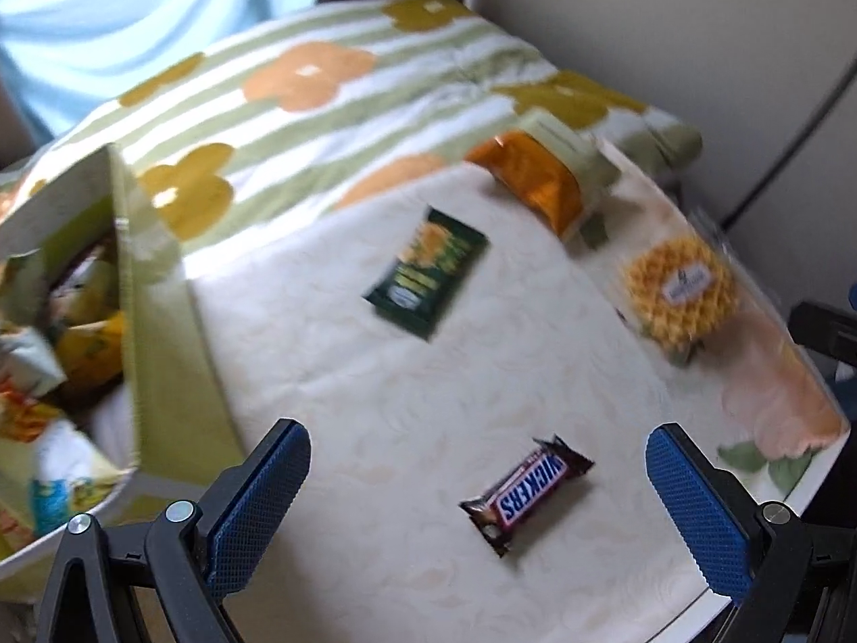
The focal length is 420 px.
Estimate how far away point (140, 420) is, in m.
0.13
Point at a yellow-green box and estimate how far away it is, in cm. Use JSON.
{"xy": [163, 326], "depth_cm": 19.5}
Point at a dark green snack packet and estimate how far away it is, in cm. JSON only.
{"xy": [428, 272], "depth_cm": 31.4}
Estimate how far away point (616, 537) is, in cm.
23.3
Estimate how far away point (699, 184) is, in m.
0.81
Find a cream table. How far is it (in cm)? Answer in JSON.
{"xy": [413, 571], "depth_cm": 21.4}
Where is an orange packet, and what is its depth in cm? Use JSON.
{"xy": [531, 178], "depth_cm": 32.6}
